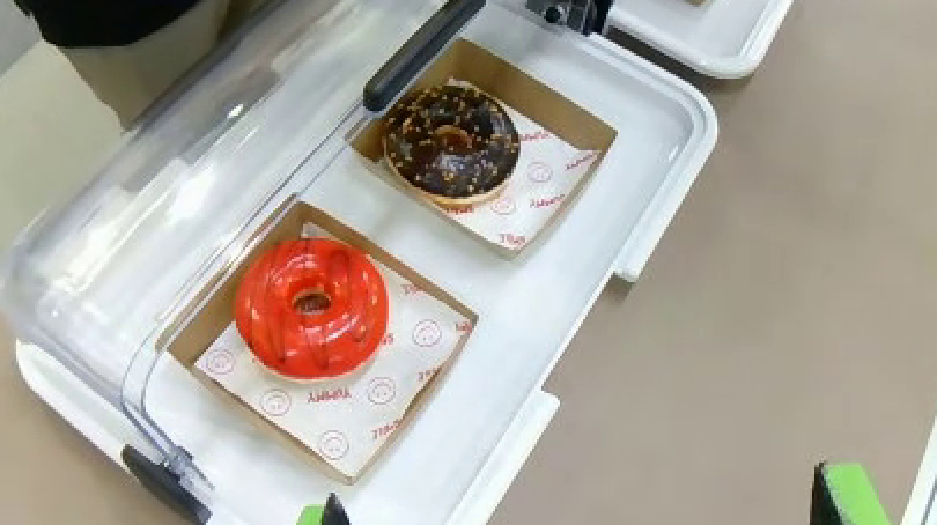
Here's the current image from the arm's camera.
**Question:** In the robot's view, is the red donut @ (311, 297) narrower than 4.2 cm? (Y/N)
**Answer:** N

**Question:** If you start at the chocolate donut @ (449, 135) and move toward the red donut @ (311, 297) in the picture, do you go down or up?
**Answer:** down

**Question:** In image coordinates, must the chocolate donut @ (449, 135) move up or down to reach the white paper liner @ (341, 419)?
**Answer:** down

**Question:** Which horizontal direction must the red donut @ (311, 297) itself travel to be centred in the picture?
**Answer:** right

